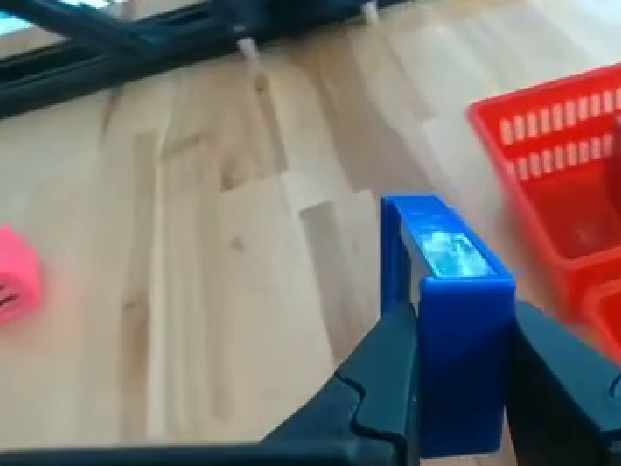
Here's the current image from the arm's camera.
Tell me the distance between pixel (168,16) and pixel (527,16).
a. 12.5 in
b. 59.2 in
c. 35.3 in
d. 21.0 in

a

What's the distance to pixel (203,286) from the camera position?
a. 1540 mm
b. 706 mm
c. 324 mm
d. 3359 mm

c

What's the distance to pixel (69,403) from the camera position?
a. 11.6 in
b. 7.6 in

a

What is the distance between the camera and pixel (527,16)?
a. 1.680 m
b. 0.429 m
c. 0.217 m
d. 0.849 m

b

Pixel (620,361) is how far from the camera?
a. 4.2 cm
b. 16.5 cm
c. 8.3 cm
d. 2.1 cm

b

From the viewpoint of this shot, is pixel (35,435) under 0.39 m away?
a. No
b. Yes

b

